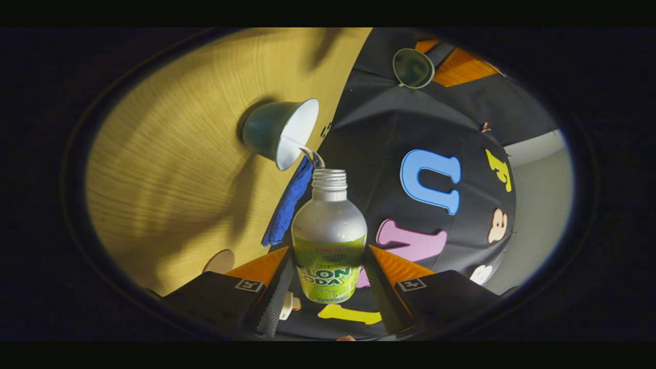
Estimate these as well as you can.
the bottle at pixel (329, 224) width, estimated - 54 millimetres
